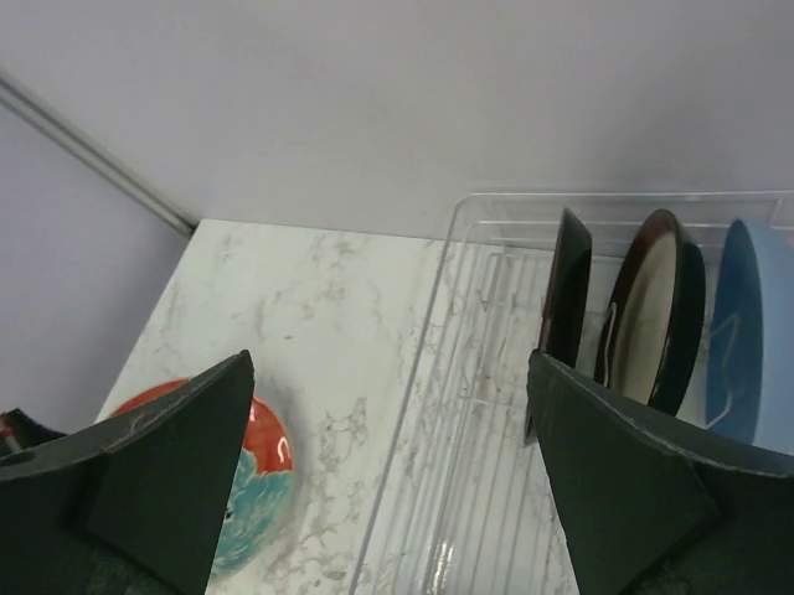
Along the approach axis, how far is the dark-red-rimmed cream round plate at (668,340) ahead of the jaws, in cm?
8.6
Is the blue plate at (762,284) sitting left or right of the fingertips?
right
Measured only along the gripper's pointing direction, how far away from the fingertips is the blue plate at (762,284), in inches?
4.0
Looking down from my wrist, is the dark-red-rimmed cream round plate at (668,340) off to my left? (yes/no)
No
